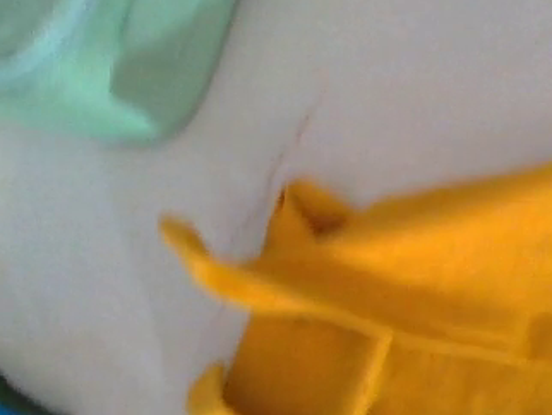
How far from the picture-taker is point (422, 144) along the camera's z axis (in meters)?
0.25

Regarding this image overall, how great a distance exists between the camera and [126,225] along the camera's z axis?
12.12 inches

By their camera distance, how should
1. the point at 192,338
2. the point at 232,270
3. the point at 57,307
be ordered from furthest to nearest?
1. the point at 57,307
2. the point at 192,338
3. the point at 232,270

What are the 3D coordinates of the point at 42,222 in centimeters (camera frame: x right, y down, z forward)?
(-10.9, 0.7, 32.8)

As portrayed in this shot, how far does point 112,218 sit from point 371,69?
13.3cm

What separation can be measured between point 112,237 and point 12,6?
0.376ft

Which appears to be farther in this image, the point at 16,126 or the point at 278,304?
the point at 16,126

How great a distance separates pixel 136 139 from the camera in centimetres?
29.9

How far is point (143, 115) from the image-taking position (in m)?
0.28

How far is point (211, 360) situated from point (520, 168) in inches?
5.73

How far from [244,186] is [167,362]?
0.271 ft

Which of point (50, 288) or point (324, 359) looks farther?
point (50, 288)

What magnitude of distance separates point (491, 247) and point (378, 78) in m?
0.08

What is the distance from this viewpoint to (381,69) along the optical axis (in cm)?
26.5

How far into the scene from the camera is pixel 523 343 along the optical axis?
8.97 inches

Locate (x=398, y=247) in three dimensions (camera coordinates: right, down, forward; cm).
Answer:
(4.5, 1.5, 24.3)

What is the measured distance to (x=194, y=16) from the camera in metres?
0.27

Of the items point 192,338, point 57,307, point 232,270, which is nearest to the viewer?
point 232,270

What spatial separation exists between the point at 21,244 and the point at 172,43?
0.434ft

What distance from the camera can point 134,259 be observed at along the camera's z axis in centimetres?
30.4

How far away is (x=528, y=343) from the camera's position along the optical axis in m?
0.23

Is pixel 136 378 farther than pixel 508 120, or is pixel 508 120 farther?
pixel 136 378

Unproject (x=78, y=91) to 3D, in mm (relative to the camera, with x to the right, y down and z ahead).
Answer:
(-69, -40, 246)
